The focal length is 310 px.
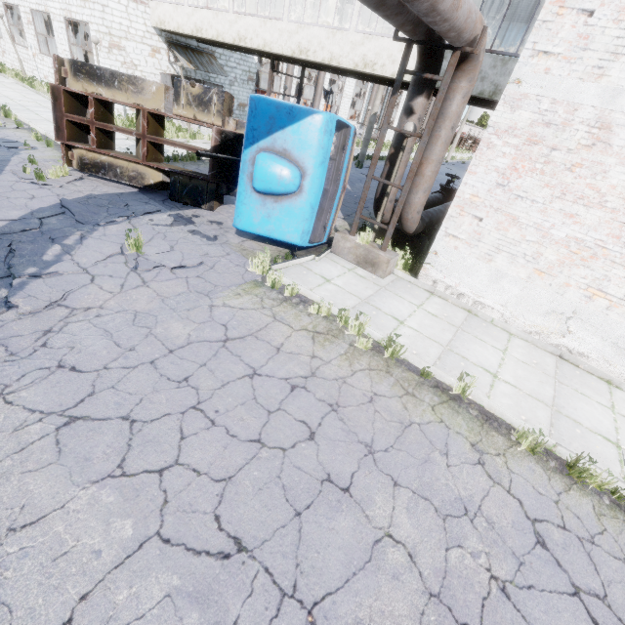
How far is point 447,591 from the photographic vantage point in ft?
9.95

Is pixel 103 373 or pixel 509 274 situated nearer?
pixel 103 373

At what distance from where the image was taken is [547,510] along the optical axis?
12.9ft

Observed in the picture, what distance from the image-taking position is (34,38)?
1948 centimetres

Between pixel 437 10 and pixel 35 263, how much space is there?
7.78 metres

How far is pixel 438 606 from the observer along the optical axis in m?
2.92

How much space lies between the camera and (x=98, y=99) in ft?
28.1

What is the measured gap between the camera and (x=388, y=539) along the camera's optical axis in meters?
3.29

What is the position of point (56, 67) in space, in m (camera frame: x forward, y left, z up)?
(8.38, 6.87, 6.56)

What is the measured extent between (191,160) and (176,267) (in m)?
9.41

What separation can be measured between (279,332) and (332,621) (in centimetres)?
380

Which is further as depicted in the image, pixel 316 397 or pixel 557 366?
pixel 557 366

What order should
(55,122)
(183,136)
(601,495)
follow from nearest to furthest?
(601,495), (55,122), (183,136)

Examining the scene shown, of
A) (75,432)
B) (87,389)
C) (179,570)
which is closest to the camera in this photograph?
(179,570)

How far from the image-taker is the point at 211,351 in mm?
4902

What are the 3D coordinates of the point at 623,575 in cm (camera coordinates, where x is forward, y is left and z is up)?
(350, -348, -295)

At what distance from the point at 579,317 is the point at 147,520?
27.3 feet

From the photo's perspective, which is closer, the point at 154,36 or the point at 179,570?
the point at 179,570

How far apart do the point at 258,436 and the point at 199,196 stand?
787 cm

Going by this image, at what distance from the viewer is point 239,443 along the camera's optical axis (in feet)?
12.4

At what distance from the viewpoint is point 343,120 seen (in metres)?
6.86

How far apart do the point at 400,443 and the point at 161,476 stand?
2.97m

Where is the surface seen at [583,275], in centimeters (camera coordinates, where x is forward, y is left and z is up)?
(636, -551, 74)
